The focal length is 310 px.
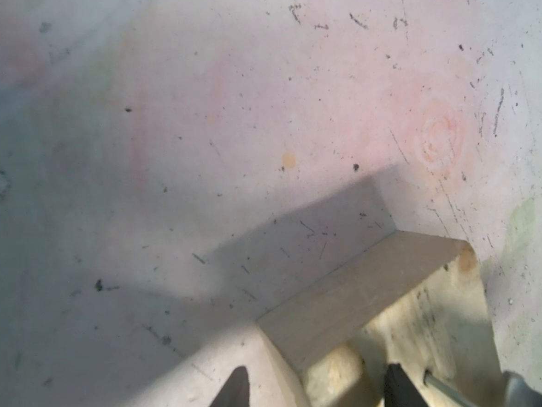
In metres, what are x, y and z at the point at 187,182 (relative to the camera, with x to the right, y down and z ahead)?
(-0.027, -0.006, 0.108)

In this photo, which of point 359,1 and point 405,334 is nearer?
point 405,334

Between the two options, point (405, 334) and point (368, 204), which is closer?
point (405, 334)

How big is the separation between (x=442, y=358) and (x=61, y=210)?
0.127 meters

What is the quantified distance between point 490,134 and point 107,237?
193 mm

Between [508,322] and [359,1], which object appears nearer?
[359,1]

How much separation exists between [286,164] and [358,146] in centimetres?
3.6

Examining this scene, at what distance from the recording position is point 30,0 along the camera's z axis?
0.092m

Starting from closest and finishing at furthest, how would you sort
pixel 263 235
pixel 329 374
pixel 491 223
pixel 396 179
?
pixel 329 374
pixel 263 235
pixel 396 179
pixel 491 223

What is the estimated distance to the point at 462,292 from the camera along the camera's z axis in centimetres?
10.3

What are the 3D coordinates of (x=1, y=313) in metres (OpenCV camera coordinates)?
(-0.070, 0.027, 0.094)

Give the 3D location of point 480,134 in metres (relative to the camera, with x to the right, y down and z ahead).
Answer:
(0.120, -0.037, 0.161)

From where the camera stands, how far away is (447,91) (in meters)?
0.150

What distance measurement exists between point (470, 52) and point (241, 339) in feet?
0.583

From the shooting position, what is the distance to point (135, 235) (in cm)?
10.4

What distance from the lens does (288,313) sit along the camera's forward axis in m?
0.114

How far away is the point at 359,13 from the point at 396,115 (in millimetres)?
45

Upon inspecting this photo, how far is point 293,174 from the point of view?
0.121 metres

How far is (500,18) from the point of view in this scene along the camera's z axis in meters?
0.163

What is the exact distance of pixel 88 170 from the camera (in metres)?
0.099

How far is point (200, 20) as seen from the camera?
0.350ft

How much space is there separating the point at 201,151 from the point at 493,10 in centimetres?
18.4

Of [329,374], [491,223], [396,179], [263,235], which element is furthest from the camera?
[491,223]
